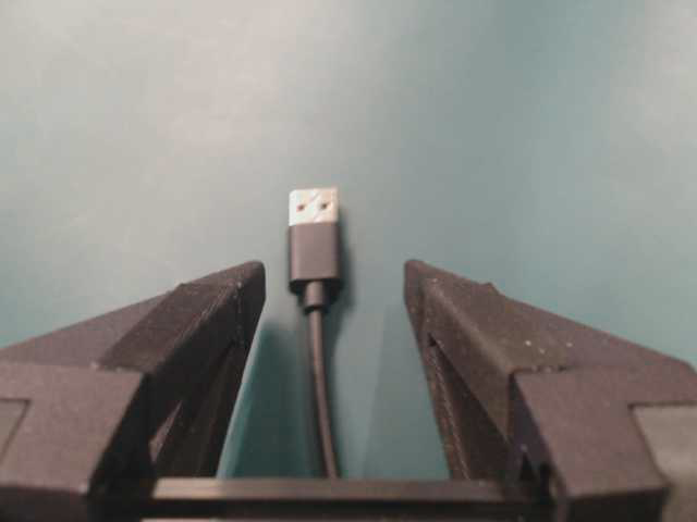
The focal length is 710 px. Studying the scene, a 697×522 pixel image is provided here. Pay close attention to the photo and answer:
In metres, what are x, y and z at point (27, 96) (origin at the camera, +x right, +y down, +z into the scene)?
(-0.102, -0.056, 0.229)

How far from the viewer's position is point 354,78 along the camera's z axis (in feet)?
0.698

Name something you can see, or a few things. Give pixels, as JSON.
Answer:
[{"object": "USB cable", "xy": [315, 251]}]

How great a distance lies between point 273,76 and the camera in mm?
217

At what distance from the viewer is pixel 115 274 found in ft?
0.588

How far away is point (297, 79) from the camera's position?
215 mm

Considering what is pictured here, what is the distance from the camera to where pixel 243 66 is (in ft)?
0.727

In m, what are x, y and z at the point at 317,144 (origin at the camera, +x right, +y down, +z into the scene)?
(-0.007, -0.035, 0.199)

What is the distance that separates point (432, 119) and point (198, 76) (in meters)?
0.076

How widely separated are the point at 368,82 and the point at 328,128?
0.072 ft

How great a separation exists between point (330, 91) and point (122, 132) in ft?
0.208

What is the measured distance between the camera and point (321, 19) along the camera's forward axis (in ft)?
0.762

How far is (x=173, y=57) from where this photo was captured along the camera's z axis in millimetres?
230

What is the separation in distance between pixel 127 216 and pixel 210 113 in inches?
1.68

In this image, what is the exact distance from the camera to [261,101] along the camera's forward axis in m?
0.212
